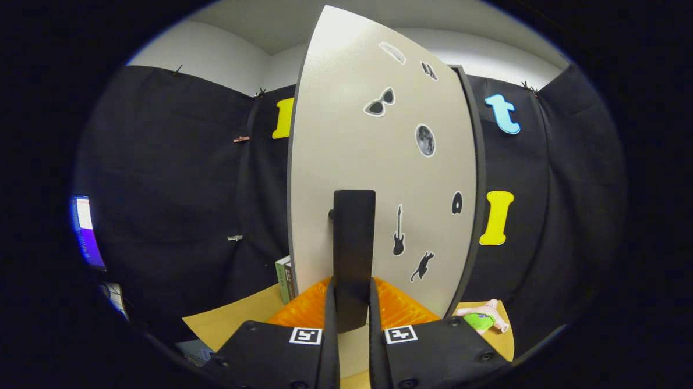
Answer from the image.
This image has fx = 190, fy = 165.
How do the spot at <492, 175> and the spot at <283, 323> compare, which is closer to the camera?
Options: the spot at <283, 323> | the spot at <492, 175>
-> the spot at <283, 323>
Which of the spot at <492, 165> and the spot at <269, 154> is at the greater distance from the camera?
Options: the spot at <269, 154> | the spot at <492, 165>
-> the spot at <269, 154>
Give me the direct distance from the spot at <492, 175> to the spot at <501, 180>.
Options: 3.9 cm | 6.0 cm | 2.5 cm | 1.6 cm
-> 3.9 cm
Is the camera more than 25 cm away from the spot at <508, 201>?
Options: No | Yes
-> Yes
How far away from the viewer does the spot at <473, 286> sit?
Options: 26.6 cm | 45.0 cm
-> 45.0 cm
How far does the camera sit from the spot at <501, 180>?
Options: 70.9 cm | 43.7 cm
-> 43.7 cm
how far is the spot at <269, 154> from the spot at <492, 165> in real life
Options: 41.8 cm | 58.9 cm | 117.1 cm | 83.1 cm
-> 83.1 cm
